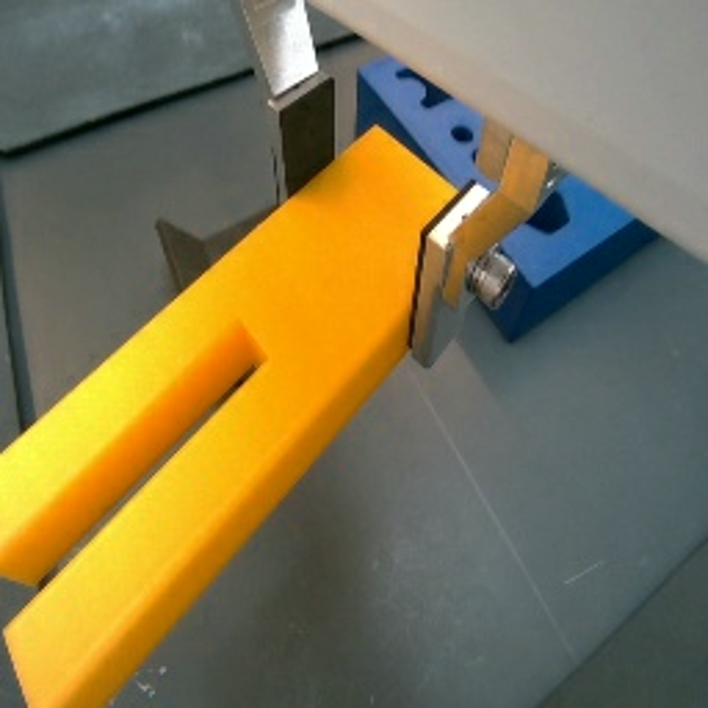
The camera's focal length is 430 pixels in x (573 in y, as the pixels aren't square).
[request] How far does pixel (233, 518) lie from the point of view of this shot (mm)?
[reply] 111
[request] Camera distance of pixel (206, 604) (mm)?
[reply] 245
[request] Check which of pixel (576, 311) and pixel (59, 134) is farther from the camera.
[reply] pixel (59, 134)
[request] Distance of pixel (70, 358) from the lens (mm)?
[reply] 314
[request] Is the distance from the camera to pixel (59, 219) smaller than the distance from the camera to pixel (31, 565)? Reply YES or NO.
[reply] NO.
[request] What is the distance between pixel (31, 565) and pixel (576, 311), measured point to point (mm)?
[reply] 356
